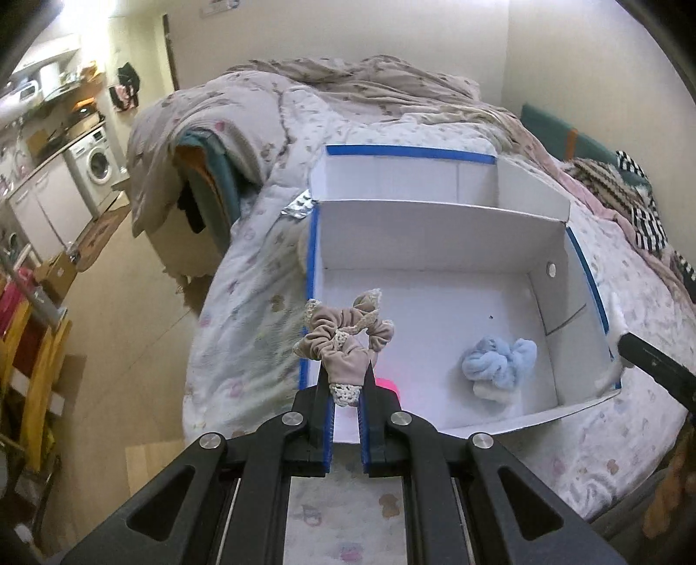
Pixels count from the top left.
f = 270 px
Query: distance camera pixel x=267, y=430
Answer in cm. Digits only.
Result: 7.2
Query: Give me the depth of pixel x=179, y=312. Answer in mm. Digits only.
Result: 981
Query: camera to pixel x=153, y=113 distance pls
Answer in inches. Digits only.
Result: 19.5
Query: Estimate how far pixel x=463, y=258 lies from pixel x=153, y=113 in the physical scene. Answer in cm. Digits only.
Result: 89.1
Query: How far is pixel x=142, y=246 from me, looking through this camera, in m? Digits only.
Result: 1.291
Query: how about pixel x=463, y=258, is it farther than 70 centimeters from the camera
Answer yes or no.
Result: no
